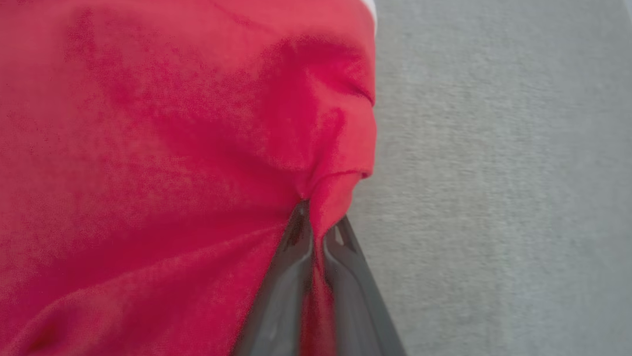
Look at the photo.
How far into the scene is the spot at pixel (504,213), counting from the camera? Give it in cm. The depth is 11.0 centimeters.
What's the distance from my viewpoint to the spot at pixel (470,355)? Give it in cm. It's about 9.6 centimeters away.
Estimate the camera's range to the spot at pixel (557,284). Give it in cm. Depth: 10.7 centimeters.
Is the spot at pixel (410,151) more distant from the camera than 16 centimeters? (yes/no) no
